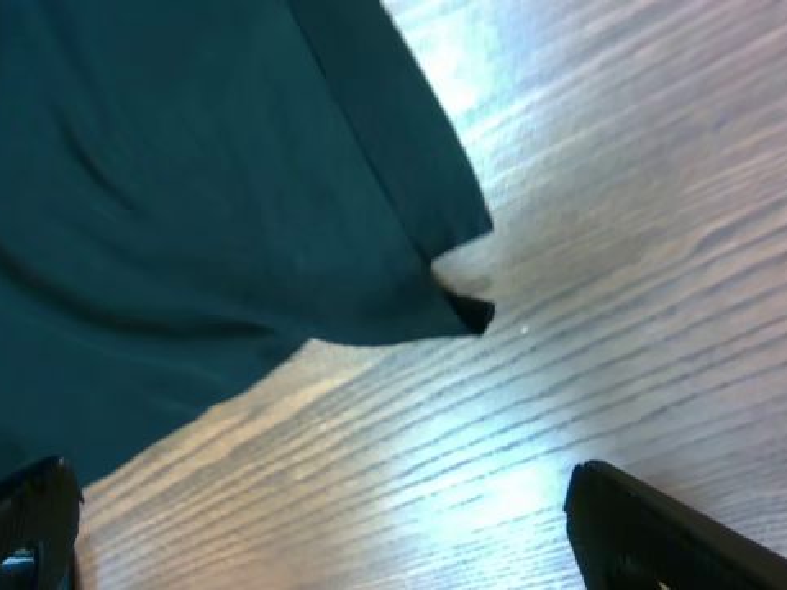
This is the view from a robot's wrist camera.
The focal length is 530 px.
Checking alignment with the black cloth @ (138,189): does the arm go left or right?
Easy: left.

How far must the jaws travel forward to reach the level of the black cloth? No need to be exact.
8 in more.

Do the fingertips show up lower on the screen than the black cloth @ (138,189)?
Yes.

